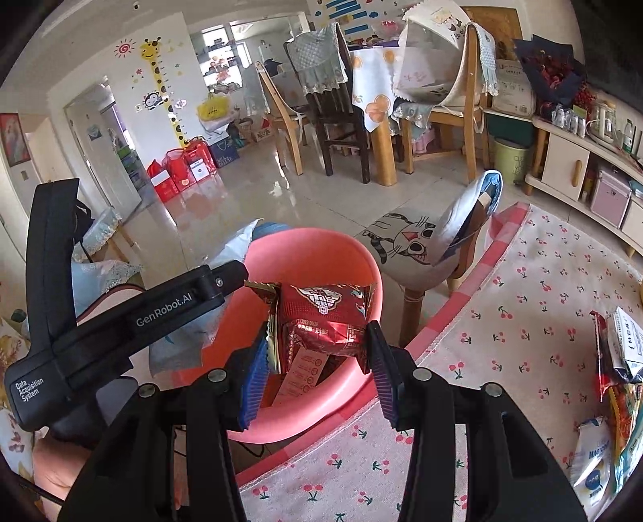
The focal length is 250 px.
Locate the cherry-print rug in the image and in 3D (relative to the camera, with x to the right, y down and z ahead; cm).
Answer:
(522,321), at (19.8, 5.5, 18.2)

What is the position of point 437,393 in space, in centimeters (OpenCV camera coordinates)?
(3.5, 3.9, 6.3)

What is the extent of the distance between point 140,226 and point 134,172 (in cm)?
133.3

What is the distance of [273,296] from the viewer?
0.394ft

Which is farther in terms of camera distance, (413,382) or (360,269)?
(360,269)

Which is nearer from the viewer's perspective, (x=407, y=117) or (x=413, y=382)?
(x=413, y=382)

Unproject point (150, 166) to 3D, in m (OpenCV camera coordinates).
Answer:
(-1.942, -1.114, 2.118)

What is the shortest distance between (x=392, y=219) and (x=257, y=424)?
618 millimetres

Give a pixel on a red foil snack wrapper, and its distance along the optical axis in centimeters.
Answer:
(321, 321), 10.7 centimeters

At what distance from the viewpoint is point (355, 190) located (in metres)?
1.370

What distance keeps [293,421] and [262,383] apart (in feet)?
0.204

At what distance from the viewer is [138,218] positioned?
7.834ft

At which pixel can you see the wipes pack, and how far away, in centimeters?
[181,341], 12.4 centimeters

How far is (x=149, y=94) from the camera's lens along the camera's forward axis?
1826 mm

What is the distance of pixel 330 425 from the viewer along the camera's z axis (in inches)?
6.60

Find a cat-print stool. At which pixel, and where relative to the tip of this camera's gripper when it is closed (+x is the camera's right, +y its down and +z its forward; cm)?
(418, 245), offset (22.5, -8.6, 43.2)

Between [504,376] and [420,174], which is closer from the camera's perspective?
[504,376]

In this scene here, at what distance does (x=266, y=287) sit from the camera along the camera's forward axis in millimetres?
123

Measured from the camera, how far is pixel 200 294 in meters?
0.098

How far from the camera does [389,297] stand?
78.0 cm

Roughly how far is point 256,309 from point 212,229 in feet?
4.767
